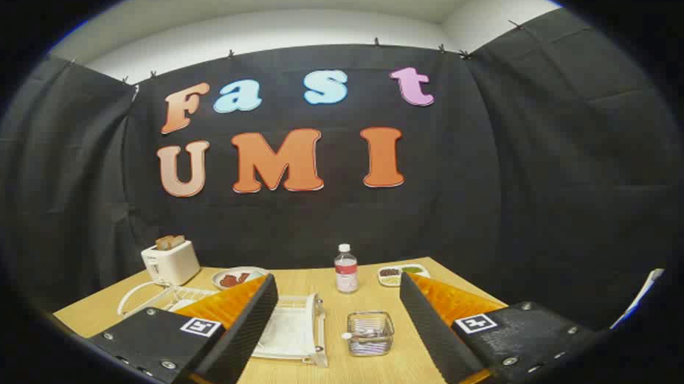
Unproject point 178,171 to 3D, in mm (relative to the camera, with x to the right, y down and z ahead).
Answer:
(-693, -104, 854)

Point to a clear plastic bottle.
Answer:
(347,269)

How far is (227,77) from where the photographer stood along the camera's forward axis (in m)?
0.85

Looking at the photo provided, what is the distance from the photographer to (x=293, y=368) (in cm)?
31.5

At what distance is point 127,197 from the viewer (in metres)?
0.82

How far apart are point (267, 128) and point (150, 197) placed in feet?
2.16

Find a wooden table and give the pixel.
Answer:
[361, 380]

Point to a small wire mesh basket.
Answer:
(370, 332)

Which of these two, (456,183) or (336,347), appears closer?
(336,347)

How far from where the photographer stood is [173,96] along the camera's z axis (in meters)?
0.83

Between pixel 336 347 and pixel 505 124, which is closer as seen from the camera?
pixel 336 347

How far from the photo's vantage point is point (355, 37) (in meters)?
0.95

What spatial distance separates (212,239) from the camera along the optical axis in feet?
2.87

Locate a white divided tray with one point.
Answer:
[401, 274]

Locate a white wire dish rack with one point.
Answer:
(294,332)

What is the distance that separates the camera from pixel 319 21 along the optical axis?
0.95 m

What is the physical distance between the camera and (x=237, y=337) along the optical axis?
3.10 inches

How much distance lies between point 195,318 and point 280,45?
1.24 meters

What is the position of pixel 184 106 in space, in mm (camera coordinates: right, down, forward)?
(-689, -441, 842)

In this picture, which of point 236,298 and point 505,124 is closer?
point 236,298

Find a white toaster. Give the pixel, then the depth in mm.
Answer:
[170,262], 595 mm

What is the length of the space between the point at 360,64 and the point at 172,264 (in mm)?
1106

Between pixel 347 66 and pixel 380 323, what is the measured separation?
1.00 m
